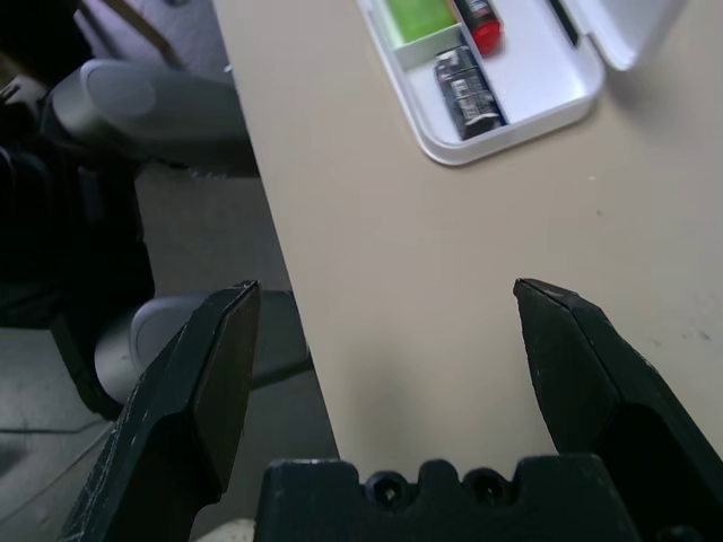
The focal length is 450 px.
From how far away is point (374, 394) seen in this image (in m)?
0.194

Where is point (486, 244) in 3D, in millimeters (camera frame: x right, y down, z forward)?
(60, -11, 203)

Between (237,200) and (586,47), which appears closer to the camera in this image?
(586,47)

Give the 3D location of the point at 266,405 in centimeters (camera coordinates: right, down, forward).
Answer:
(-18.7, 29.2, 94.0)

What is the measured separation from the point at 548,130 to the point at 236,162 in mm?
376

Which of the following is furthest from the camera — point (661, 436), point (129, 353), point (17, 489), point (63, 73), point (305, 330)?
point (17, 489)

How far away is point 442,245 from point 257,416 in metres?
0.838

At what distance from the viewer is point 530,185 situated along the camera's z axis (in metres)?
0.207

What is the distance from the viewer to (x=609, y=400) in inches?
3.08

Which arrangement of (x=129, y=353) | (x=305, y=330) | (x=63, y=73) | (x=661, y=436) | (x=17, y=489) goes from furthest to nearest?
1. (x=17, y=489)
2. (x=63, y=73)
3. (x=129, y=353)
4. (x=305, y=330)
5. (x=661, y=436)

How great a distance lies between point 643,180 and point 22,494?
134.3 centimetres

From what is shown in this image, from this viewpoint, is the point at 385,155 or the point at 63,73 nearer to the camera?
the point at 385,155

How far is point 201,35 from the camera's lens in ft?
4.199

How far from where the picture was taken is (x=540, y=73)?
0.699 feet

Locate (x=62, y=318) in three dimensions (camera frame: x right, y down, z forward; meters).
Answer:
(-0.219, 0.038, 0.330)

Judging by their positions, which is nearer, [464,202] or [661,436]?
[661,436]

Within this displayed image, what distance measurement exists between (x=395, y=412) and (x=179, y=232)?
107.6 centimetres

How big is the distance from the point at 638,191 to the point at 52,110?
1.494 ft

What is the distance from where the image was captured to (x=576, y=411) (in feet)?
0.292

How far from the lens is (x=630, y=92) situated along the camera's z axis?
211mm

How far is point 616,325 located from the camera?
0.609 feet

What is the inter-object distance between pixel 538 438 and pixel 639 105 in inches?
6.34

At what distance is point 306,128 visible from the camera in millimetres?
232
